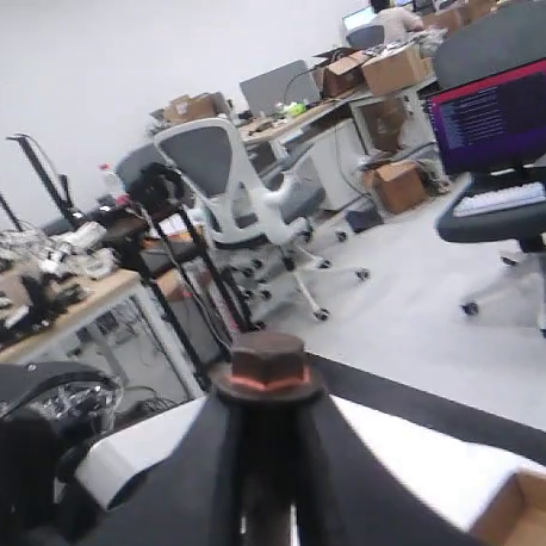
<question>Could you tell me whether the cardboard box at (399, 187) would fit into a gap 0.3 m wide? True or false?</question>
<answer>true</answer>
